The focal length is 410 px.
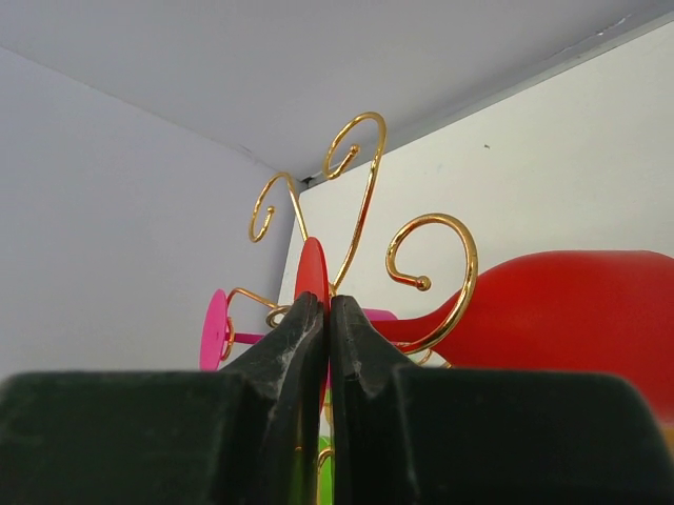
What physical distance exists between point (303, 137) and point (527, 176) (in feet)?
1.581

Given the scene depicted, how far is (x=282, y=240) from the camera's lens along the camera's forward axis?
1.024 m

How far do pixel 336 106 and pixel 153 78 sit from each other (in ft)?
1.105

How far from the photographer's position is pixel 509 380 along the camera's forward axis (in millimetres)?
33

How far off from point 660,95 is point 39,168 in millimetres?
916

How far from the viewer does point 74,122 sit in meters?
0.763

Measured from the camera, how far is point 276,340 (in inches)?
3.76

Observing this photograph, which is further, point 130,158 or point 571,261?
point 130,158

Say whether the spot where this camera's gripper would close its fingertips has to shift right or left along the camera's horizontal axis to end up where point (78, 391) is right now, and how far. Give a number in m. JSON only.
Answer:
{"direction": "left", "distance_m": 0.018}

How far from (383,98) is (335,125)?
5.11 inches

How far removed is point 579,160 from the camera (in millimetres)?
490

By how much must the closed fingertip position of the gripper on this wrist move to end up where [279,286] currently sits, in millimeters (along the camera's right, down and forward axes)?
(-129, 71, 851)

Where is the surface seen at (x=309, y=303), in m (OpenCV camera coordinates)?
(-0.008, 0.016, 0.126)

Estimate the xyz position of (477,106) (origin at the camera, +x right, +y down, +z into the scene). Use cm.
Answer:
(23.1, -23.0, 66.3)

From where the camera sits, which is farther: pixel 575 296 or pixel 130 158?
pixel 130 158

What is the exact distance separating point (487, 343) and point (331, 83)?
0.623m

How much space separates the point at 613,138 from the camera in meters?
0.467

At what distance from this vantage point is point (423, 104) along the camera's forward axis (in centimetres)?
71.9

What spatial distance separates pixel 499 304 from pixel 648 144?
0.397 m

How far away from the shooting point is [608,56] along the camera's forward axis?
507mm

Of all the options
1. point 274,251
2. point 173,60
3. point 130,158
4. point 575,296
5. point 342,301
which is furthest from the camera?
point 274,251

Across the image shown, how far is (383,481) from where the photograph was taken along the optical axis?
0.121 ft

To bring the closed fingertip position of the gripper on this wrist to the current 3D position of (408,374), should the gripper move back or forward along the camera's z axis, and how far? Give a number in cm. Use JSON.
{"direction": "back", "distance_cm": 11.6}

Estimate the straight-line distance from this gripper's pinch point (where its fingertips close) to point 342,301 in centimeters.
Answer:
2.1

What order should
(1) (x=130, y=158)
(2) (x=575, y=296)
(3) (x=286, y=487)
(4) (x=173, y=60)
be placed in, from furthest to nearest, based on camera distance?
(1) (x=130, y=158) > (4) (x=173, y=60) > (2) (x=575, y=296) > (3) (x=286, y=487)

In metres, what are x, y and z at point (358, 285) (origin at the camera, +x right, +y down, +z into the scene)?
(0.044, 0.065, 0.741)

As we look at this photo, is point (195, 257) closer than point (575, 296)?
No
